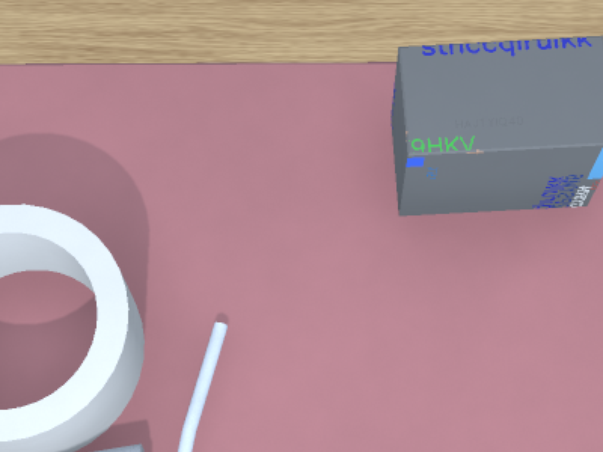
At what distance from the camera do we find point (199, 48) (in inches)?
65.07

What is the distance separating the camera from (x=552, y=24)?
165.6 centimetres

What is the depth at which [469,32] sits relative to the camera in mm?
1654

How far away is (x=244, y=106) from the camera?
23.67 inches

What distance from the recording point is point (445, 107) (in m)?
0.523

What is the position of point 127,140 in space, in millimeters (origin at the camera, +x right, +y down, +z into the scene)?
(-82, -40, 596)

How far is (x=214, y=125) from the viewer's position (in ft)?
1.962

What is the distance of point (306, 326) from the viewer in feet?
1.843

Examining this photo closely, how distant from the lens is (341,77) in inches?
23.85

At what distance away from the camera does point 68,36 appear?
1663 mm
